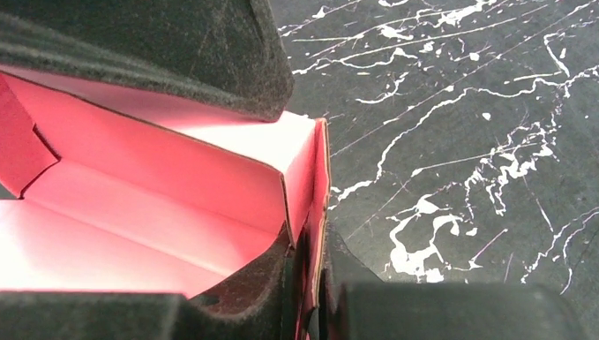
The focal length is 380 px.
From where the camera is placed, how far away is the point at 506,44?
24.5 cm

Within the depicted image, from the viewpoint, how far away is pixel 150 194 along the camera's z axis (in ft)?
0.55

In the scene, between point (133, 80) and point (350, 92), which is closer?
point (133, 80)

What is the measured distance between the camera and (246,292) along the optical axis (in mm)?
79

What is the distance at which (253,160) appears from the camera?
0.306 ft

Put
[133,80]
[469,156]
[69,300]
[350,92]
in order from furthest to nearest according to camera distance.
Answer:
[350,92]
[469,156]
[133,80]
[69,300]

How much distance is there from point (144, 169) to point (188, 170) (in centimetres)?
2.3

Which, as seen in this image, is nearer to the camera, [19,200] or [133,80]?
[133,80]

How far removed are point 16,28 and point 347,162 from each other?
0.14m

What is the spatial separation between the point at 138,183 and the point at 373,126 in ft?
0.39

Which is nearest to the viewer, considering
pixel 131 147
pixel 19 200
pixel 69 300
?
pixel 69 300

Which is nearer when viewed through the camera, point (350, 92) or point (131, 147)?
point (131, 147)

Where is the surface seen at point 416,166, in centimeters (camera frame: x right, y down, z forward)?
(6.0, -0.2, 19.2)

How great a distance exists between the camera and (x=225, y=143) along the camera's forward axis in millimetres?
95

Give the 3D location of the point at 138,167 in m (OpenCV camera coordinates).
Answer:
(-0.064, -0.001, 0.157)

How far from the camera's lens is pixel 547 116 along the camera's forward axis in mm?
213

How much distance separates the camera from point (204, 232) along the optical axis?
16.2 cm

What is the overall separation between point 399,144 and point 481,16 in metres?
0.13

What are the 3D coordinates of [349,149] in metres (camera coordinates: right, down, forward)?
(0.026, -0.010, 0.196)

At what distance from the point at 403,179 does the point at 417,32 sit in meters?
0.11

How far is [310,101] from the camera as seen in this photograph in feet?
0.69

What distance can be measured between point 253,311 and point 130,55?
53mm

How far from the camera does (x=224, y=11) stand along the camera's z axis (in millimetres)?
80
